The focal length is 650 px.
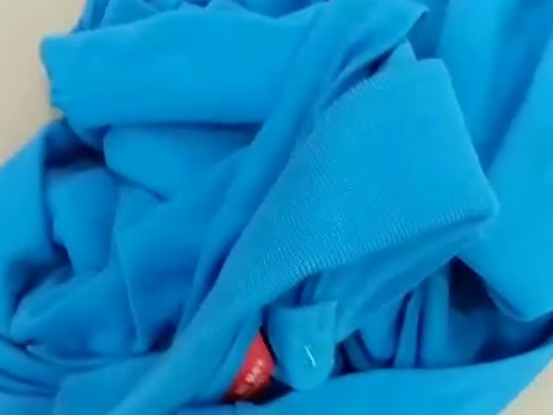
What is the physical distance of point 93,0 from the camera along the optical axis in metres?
0.232

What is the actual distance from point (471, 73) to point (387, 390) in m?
0.115

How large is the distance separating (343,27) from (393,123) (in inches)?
1.82

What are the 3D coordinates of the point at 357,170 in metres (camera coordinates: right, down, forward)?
(0.021, -0.010, 0.170)

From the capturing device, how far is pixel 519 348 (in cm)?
24.6

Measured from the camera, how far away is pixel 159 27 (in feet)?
0.681

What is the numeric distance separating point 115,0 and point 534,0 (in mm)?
152

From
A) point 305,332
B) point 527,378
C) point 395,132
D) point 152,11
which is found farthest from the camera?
point 527,378

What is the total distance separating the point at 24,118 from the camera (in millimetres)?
262

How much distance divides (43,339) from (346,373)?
11.1 cm

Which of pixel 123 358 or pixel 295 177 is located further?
pixel 123 358

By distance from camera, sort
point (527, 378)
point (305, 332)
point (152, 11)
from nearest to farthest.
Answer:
1. point (305, 332)
2. point (152, 11)
3. point (527, 378)

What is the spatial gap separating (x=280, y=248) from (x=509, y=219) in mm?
83

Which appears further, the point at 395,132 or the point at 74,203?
the point at 74,203

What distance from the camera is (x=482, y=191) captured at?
16.3 cm

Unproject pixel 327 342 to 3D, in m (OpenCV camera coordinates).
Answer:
(0.017, 0.043, 0.203)

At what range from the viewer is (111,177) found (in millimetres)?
228

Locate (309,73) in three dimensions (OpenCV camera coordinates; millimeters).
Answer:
(11, -42, 200)

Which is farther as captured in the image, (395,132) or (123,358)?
(123,358)

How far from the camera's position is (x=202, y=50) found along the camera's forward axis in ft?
0.681

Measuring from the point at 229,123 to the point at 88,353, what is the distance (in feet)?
0.304

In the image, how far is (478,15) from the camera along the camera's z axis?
0.211 metres

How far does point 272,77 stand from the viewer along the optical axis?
0.677 ft
